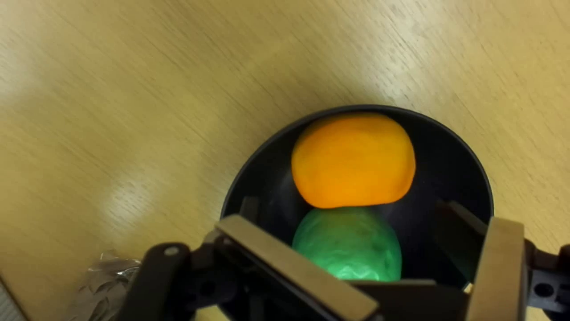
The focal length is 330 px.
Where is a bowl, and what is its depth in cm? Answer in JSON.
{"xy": [450, 179], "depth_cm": 22.2}
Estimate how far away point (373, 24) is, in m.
0.223
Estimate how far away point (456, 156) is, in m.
0.203
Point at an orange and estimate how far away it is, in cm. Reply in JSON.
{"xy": [353, 159], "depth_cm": 19.7}
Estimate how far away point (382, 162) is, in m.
0.198
